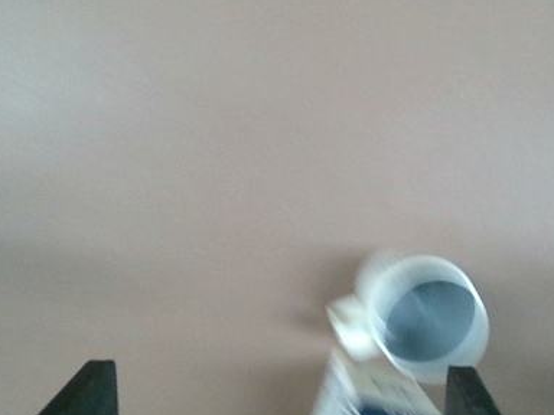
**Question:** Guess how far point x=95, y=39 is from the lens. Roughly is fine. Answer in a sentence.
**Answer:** That's 487 millimeters.

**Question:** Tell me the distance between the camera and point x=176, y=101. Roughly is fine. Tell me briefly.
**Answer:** About 489 millimeters.

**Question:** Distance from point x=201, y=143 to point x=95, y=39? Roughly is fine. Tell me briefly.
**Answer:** Roughly 127 millimeters in a straight line.

